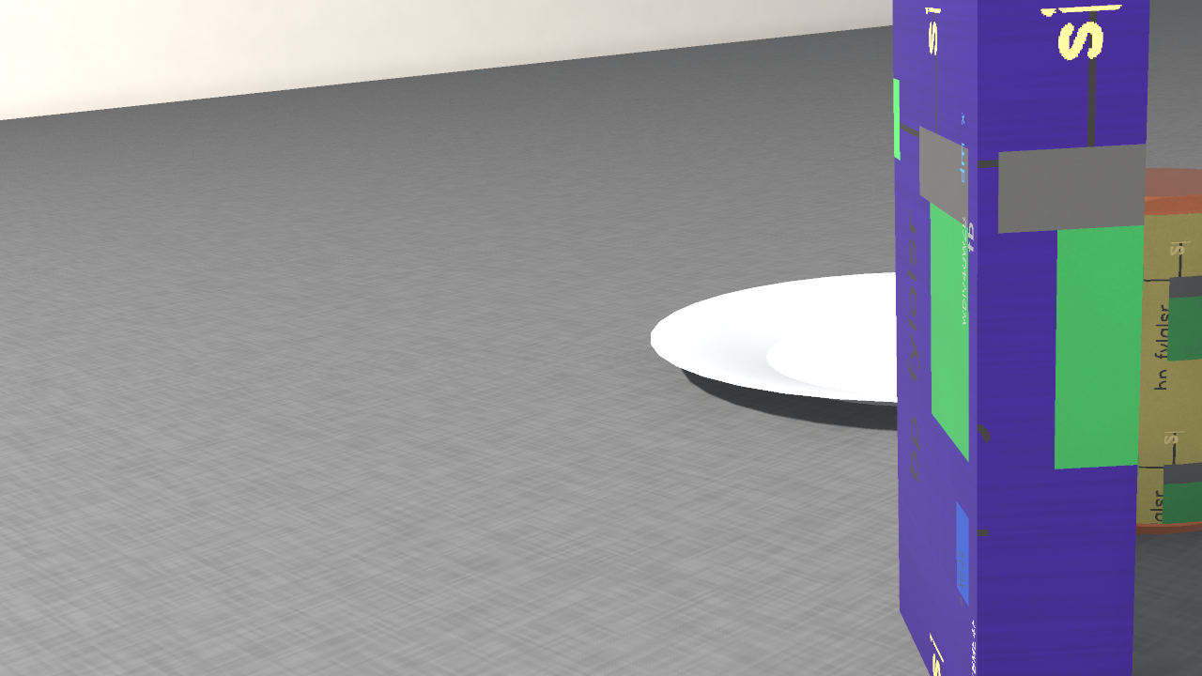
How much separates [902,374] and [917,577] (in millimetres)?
55

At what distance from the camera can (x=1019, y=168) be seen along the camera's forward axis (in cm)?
32.2

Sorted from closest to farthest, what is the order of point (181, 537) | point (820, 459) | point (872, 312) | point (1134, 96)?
1. point (1134, 96)
2. point (181, 537)
3. point (820, 459)
4. point (872, 312)

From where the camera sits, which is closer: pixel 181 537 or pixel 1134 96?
pixel 1134 96

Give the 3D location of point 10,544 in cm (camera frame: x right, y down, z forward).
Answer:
(-21.1, 7.4, 54.7)

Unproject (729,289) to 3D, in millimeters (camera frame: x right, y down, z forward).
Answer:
(76, -29, 906)

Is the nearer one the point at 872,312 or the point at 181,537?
the point at 181,537

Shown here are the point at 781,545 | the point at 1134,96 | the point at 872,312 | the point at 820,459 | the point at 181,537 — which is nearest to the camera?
the point at 1134,96

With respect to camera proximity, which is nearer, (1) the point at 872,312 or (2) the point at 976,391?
(2) the point at 976,391

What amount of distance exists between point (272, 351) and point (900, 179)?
48.3 centimetres

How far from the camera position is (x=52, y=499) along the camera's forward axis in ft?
1.948

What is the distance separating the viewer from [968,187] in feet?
1.087

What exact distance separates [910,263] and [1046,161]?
8.2cm

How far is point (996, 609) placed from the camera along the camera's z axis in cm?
34.6

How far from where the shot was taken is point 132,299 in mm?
978

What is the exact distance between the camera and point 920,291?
0.389 metres

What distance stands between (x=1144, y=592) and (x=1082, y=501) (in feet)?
0.424

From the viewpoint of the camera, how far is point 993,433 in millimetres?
336

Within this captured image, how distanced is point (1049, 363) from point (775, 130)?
1.439 metres

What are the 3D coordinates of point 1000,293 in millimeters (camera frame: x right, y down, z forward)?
(86, -10, 329)

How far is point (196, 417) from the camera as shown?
0.697m

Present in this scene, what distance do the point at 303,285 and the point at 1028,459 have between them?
0.718m

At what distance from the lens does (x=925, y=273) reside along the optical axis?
0.382 meters
